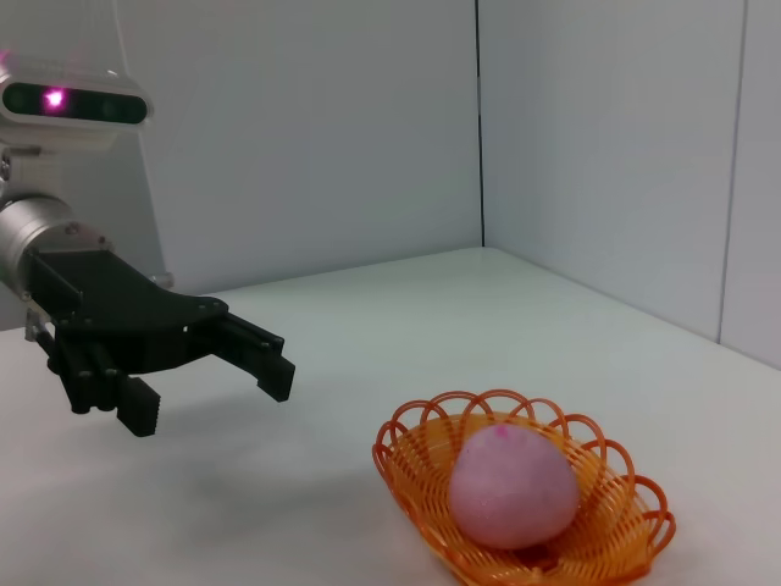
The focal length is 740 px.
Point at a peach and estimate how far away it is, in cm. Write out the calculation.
Pixel: (513, 487)
Endpoints: (451, 477), (579, 499)
Span in the image = sqrt((579 - 451)**2 + (499 - 477)**2) = 130 px
Actual span ~ 6.6 cm
Depth = focal length * actual span / span in the image = 740 * 6.6 / 130 = 37.6 cm
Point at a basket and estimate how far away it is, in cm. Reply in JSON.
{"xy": [409, 458], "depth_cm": 43.7}
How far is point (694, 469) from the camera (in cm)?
44.9
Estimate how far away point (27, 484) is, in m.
0.489
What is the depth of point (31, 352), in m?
0.717
